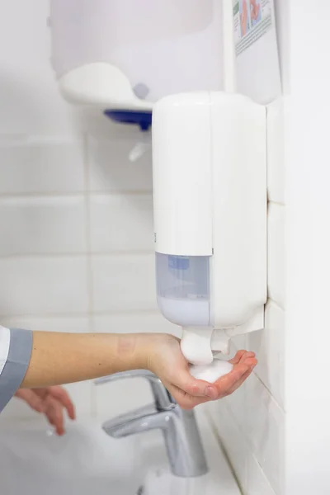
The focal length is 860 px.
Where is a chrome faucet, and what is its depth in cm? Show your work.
Pixel: (164, 421)
Opposite edges: (110, 375), (207, 469)
Size in the image = sqrt((207 - 110)^2 + (469 - 375)^2) = 135 px
Real size: about 17.1 cm
Depth = focal length * real size / size in the image = 860 * 17.1 / 135 = 108.9 cm
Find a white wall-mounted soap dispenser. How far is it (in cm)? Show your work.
Pixel: (209, 218)
Opposite edges: (207, 91), (212, 359)
Size in the image = sqrt((212 - 207)^2 + (359 - 91)^2) = 268 px
Real size: about 26.7 cm
Depth = focal length * real size / size in the image = 860 * 26.7 / 268 = 85.7 cm
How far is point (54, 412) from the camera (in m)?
1.17
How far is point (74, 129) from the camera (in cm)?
123.7
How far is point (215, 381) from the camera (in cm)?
86.5
